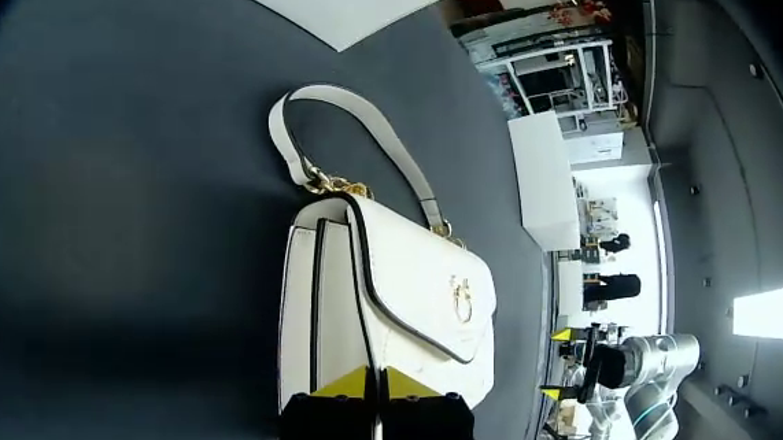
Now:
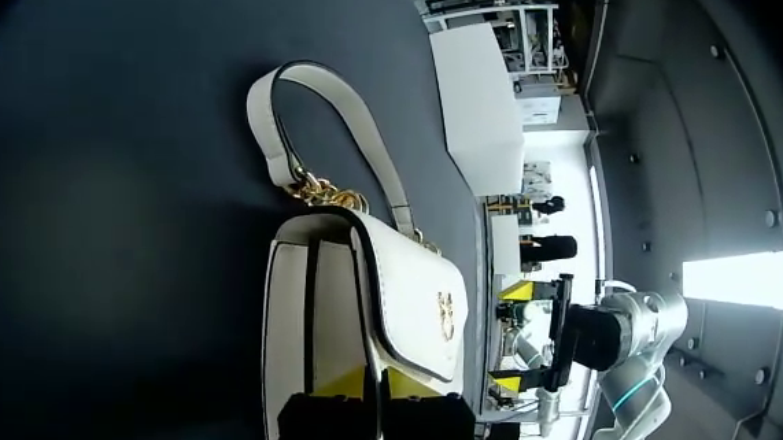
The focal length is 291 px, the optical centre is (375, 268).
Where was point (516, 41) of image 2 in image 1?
[577, 79]
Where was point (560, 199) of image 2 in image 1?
[625, 236]
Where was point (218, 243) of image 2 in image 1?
moved
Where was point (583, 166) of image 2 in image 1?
[648, 201]
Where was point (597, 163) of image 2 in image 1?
[660, 197]
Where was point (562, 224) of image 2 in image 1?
[628, 262]
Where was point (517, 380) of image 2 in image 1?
[558, 393]
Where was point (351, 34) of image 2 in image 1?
[469, 170]
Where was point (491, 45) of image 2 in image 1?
[556, 130]
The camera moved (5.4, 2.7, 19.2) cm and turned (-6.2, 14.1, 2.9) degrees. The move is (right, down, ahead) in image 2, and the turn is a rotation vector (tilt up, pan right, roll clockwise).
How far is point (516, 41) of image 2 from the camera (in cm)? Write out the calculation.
Same point in image 1: (577, 79)
Lens distortion: too large to triangulate
Depth by eye: about 245.7 cm
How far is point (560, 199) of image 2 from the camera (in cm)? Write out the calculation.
Same point in image 1: (625, 236)
Lens distortion: too large to triangulate
Depth by eye: about 395.7 cm
